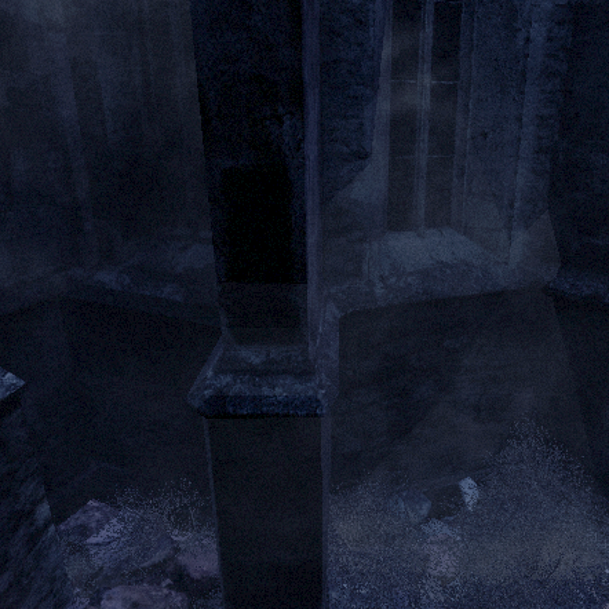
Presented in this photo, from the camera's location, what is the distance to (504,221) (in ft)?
12.7

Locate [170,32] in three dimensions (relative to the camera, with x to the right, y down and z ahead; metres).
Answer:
(-1.19, -2.44, 3.82)

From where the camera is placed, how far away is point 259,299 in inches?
94.6

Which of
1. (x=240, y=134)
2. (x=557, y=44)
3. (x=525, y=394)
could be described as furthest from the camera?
(x=525, y=394)

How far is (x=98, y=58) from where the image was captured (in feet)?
13.0

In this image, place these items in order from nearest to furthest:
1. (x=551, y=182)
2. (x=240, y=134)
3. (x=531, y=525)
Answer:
(x=240, y=134) < (x=551, y=182) < (x=531, y=525)

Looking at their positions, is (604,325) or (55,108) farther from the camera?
(55,108)

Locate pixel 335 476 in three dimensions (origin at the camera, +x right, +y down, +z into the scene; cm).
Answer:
(30, 152, 413)

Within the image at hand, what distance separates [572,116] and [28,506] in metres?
5.16

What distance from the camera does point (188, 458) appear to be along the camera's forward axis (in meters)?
4.36

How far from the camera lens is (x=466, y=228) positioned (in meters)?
4.15

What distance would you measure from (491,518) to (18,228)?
5040mm

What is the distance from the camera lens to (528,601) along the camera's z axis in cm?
350

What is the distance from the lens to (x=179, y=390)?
4.05 metres

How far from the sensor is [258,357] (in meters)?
2.51

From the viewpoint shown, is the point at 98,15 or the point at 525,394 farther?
the point at 525,394

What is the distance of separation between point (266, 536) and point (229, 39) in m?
2.75

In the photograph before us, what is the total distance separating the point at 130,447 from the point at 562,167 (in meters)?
4.93

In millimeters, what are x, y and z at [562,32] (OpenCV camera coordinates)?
(2139, -2252, 3317)

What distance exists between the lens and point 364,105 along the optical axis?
325 centimetres

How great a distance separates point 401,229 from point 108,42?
3.19 meters

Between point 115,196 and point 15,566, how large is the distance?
304 centimetres

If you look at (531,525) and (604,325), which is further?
(531,525)
